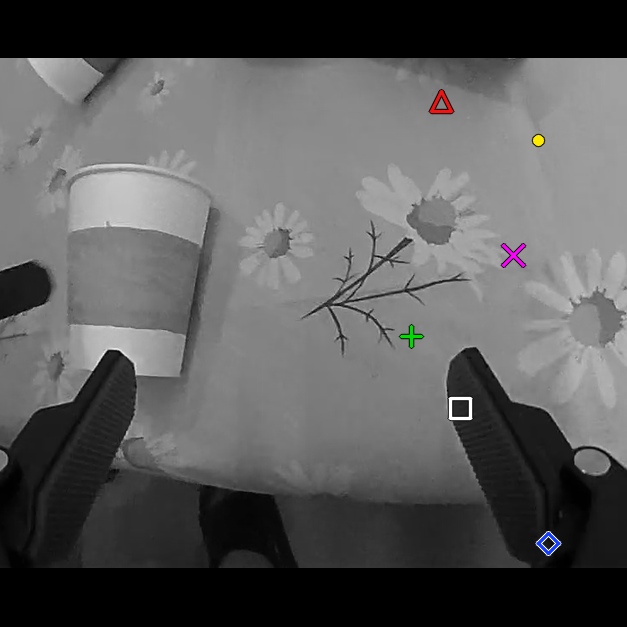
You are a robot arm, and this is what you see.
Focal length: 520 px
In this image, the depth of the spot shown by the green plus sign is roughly 19.6 cm.
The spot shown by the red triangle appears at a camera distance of 21.1 cm.
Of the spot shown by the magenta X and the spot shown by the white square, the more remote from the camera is the spot shown by the magenta X.
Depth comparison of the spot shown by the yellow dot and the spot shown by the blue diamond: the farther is the spot shown by the yellow dot.
